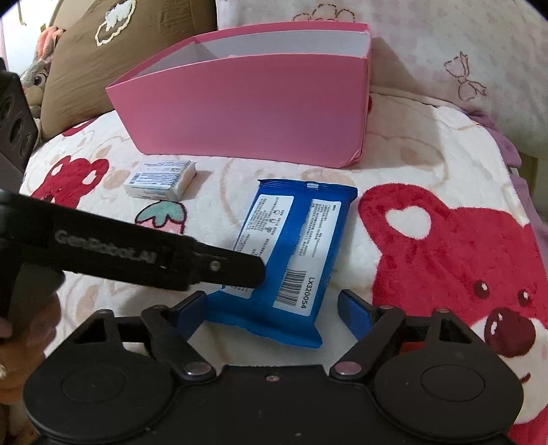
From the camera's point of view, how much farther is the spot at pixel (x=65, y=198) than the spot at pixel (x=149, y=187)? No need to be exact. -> 5 centimeters.
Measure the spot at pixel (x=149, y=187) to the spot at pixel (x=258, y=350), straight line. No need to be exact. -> 19 centimeters.
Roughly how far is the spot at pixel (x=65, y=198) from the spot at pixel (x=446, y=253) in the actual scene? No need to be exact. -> 46 centimeters.
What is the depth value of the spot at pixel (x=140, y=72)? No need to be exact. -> 25 centimeters.
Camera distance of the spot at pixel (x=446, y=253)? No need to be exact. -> 15 centimeters.
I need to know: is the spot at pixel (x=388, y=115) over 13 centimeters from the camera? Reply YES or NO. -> YES.
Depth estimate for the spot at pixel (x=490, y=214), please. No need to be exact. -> 16 centimeters.
